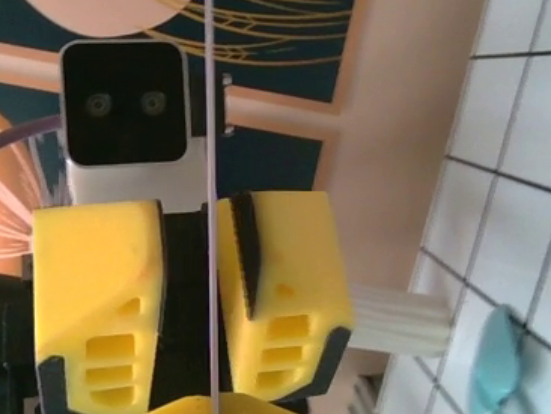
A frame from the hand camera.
[request] Report the depth value at pixel (283, 97).
[reply] roughly 67.6 cm
[request] closer one? pixel (112, 125) / pixel (327, 283)
[reply] pixel (327, 283)
[request] From the camera's point of view, which is nearer: pixel (536, 309) or pixel (441, 110)?
[reply] pixel (536, 309)
[request] Determine whether pixel (331, 307) is positioned farther from the camera than pixel (160, 357).
[reply] no
